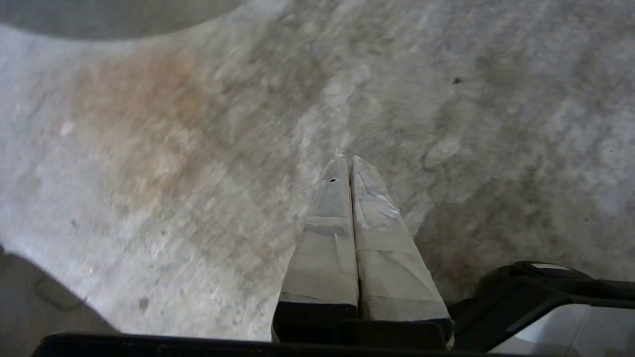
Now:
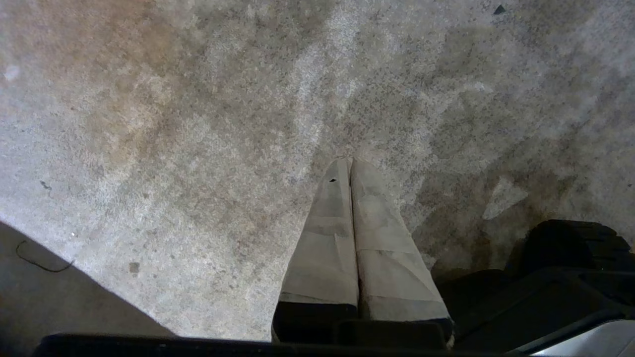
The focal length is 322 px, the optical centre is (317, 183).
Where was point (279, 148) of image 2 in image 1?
[284, 189]
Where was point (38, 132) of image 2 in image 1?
[77, 177]
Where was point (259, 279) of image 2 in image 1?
[262, 314]
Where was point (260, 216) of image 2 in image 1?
[265, 251]
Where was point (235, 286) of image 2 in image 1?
[239, 322]
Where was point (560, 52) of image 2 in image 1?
[508, 111]
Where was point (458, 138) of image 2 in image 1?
[435, 180]
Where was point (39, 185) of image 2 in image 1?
[69, 224]
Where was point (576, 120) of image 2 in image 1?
[531, 164]
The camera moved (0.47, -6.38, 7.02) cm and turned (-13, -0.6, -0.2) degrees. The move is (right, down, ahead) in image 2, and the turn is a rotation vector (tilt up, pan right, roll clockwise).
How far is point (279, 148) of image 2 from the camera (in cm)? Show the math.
In image 1: (284, 189)
Lens distortion: small
Corrected for the turn = (284, 189) rotated by (13, 0.6, 0.2) degrees = (287, 115)
Disparity in y = 115 - 148 = -33 px
Pixels from centre = 115 - 183 = -68 px
Depth = (focal length * move down - pixels from centre * move ahead) / disparity = (322 * (-6.38) - (-68) * 7.02) / (-33) = (-2054.36 - (-477.36)) / (-33) = -1577 / (-33) = 47.8 cm
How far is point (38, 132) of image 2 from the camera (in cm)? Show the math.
In image 1: (77, 177)
Lens distortion: small
Corrected for the turn = (77, 177) rotated by (13, 0.6, 0.2) degrees = (75, 102)
Disparity in x = 75 - 38 = 37 px
Pixels from centre = 75 - 317 = -242 px
Depth = (focal length * move right - pixels from centre * move ahead) / disparity = (322 * 0.47 - (-242) * 7.02) / 37 = (151.34 - (-1698.84)) / 37 = 1850.18 / 37 = 50.0 cm
